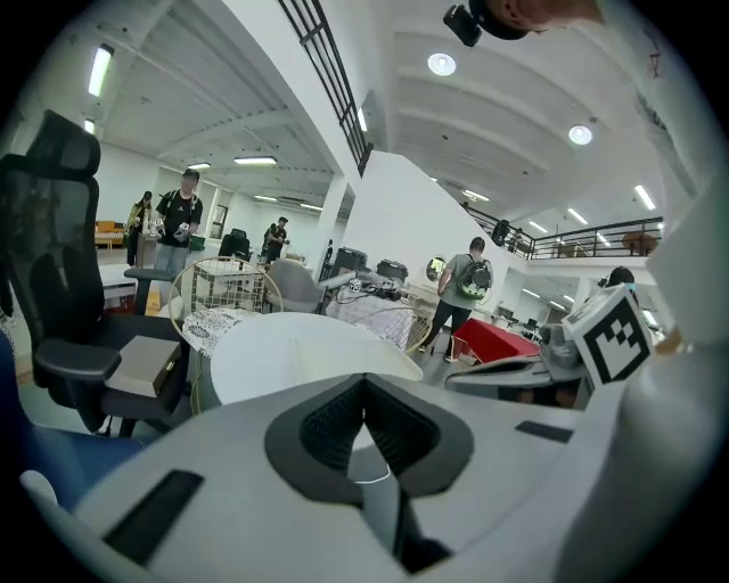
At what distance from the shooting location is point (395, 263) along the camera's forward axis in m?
3.21

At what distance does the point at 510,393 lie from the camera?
4.04 inches

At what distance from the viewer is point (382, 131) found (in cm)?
423.9

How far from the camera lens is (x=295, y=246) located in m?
5.69

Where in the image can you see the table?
[285, 347]

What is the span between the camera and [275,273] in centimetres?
109.8

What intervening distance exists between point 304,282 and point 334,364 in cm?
94.1

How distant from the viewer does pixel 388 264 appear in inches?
123.16

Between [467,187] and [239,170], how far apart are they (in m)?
8.51

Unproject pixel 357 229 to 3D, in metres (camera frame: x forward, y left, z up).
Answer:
(3.864, 0.170, 1.437)

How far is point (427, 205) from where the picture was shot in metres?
3.53

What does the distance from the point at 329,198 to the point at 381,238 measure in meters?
1.41

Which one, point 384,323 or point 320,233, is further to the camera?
point 320,233

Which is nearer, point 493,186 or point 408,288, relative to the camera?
point 408,288

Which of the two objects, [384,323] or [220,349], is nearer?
[220,349]

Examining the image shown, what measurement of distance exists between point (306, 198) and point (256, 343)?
5.88 metres

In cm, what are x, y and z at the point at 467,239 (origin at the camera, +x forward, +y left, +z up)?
(351.3, -236.5, 118.0)

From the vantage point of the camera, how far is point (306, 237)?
5626mm
